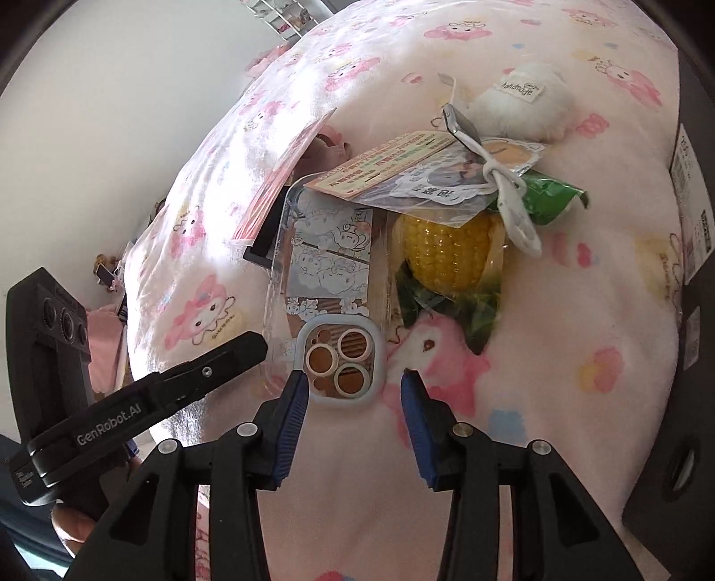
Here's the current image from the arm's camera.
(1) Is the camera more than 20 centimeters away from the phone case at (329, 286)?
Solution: no
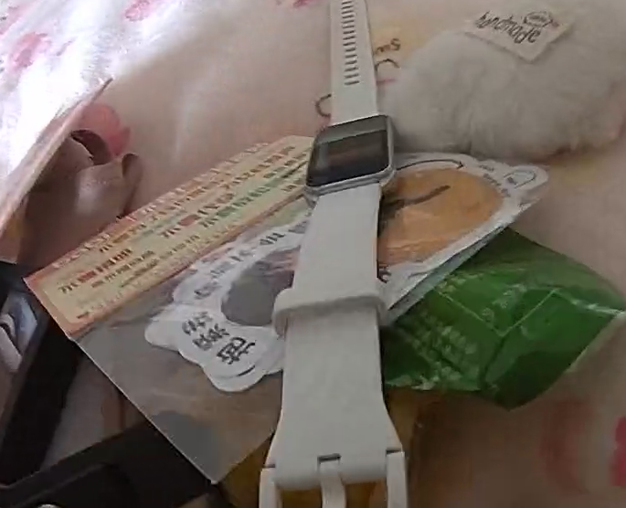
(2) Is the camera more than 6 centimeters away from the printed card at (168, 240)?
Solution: yes
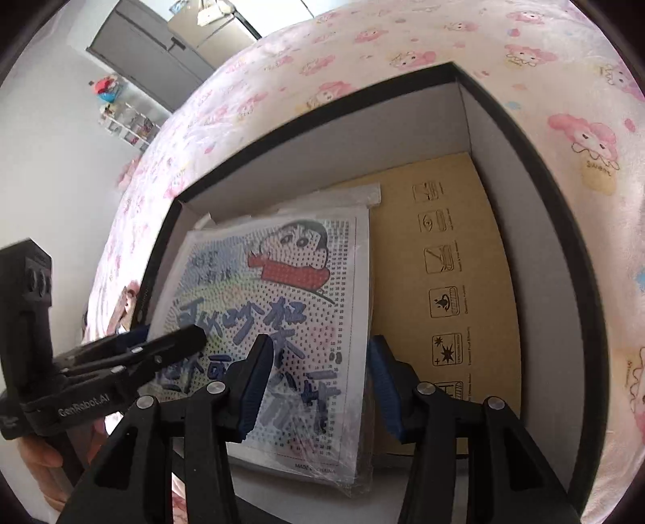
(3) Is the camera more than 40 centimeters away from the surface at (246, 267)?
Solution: no
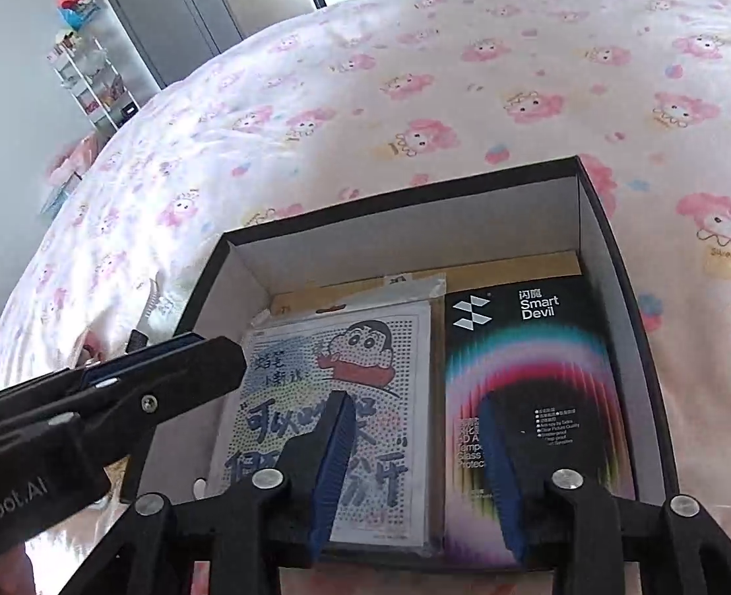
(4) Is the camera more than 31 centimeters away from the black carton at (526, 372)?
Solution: no
